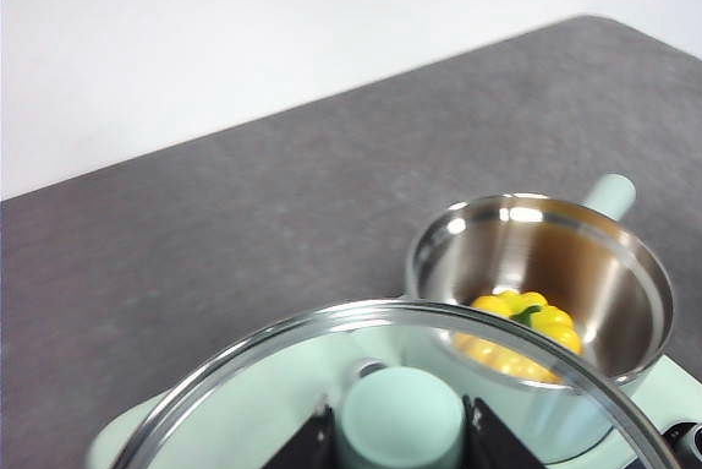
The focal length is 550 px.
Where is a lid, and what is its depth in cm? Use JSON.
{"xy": [349, 434], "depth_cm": 11.1}
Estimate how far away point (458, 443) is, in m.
0.112
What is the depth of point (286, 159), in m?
0.642
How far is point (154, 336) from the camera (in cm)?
46.4
